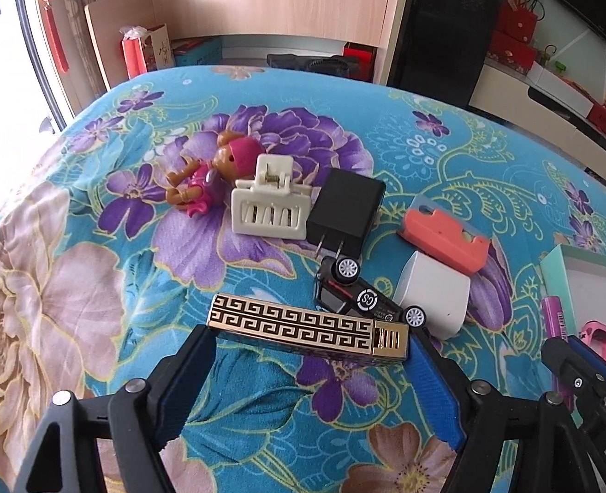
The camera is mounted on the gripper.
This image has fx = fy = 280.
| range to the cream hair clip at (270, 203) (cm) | 17.7 |
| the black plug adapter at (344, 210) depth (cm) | 17.6 |
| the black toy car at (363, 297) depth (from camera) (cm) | 14.0 |
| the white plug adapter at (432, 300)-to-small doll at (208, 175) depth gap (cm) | 3.8 |
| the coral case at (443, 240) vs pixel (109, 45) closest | coral case at (443, 240) |
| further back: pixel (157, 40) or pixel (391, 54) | pixel (157, 40) |
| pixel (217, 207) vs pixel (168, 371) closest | pixel (168, 371) |
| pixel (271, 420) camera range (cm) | 12.6 |
